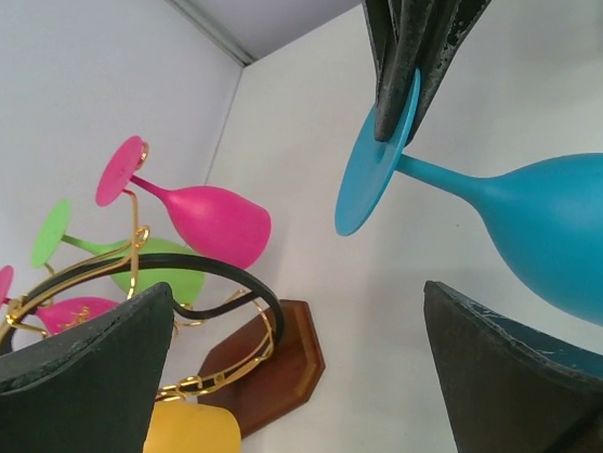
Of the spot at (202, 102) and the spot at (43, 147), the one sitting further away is the spot at (202, 102).
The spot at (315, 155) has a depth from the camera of 642mm.
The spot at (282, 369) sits 493mm from the camera.
